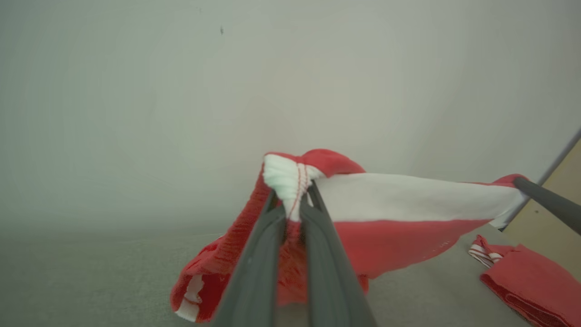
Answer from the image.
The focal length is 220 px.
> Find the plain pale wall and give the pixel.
(181, 91)
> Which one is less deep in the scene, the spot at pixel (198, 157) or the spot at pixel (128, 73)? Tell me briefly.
Should be the spot at pixel (128, 73).
